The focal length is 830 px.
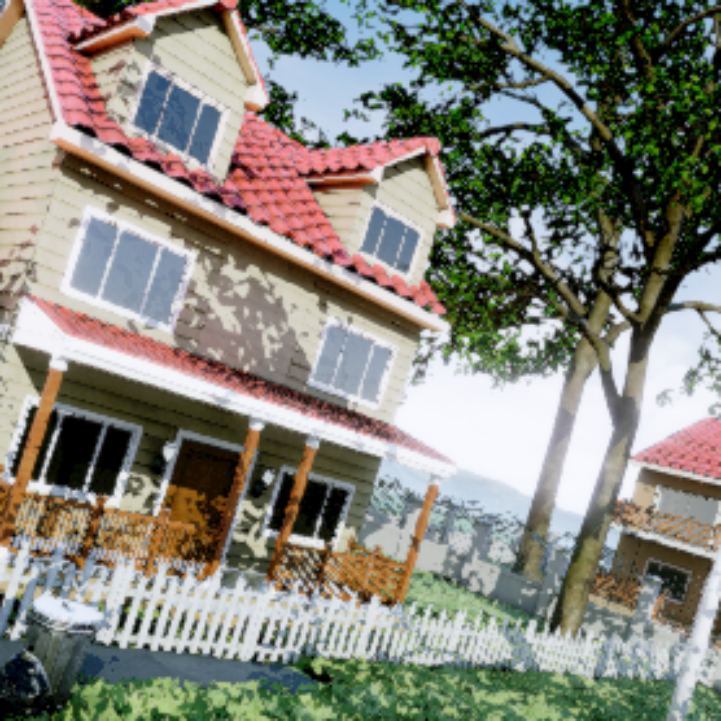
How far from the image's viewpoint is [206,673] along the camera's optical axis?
33.2ft

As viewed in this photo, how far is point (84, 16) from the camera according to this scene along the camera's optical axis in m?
16.3

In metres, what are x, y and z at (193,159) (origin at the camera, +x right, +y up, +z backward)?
(-2.73, 3.20, -13.88)

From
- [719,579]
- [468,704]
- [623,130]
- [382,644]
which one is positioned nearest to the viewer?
[468,704]

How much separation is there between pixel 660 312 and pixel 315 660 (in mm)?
13622

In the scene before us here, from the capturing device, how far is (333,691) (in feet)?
34.5

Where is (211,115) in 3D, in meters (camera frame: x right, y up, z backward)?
(-2.45, 3.94, -14.05)

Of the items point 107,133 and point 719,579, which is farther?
point 719,579

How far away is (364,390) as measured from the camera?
1689 cm

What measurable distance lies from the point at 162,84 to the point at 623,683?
15.2 metres

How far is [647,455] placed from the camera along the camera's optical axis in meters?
35.7

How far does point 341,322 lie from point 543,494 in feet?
75.4

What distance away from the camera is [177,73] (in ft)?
44.4

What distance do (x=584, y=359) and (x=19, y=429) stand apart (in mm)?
28702

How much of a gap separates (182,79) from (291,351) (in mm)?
4931

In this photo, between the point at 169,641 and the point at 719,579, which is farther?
the point at 719,579

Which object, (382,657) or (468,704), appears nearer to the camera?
(468,704)

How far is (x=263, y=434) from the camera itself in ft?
50.2

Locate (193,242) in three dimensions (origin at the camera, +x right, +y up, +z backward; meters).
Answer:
(-2.78, 1.89, -13.99)

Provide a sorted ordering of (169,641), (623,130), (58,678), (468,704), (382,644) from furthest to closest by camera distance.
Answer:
(623,130) > (382,644) > (468,704) > (169,641) > (58,678)

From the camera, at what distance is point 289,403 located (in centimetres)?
1348

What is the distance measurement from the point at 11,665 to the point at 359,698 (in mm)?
4965

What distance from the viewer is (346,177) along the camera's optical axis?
650 inches
